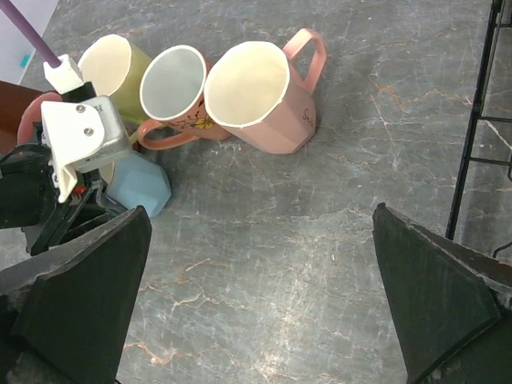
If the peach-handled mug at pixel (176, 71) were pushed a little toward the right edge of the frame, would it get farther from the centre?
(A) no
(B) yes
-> A
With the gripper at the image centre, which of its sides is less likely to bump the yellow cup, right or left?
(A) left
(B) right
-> B
